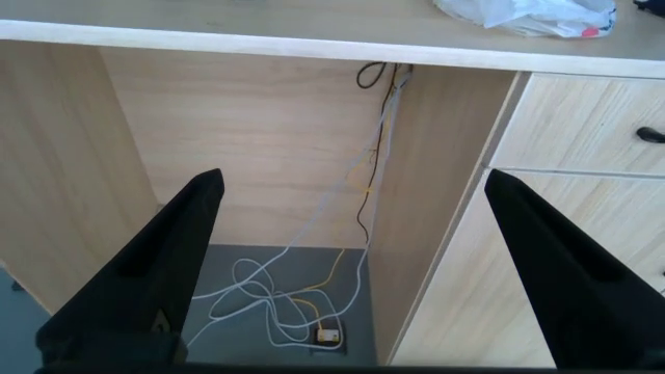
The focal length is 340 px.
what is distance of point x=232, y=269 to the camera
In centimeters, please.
121.1 cm

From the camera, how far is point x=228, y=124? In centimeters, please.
95.3 cm

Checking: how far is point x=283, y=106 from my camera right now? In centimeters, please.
91.6 cm

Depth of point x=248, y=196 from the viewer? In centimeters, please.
113.3 cm

